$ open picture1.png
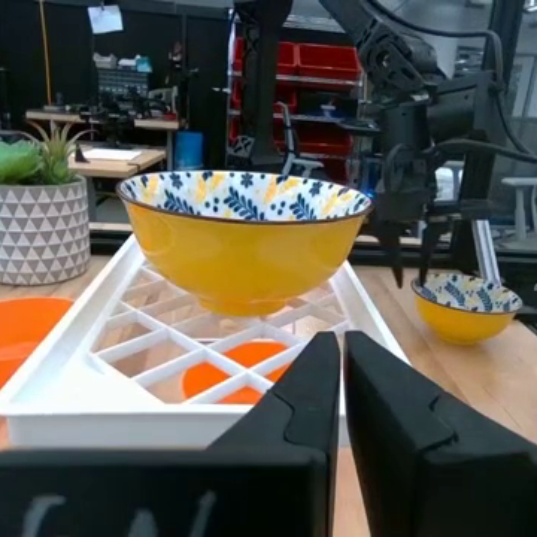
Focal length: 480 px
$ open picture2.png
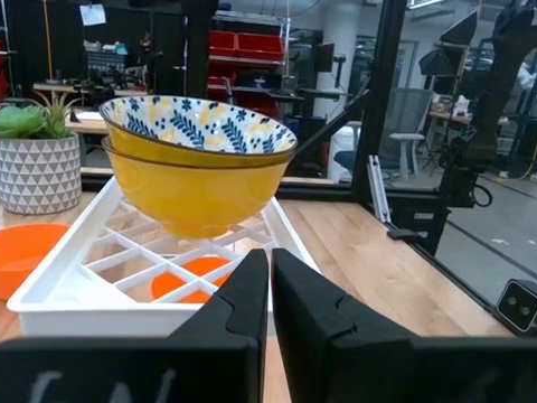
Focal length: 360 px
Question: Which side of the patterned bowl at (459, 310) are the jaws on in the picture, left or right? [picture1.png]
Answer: left

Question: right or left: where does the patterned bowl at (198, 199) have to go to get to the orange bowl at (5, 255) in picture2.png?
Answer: left

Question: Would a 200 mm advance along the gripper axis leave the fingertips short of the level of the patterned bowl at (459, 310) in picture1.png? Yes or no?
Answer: yes

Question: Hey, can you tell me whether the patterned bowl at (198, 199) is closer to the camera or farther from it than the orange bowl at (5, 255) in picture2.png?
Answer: closer

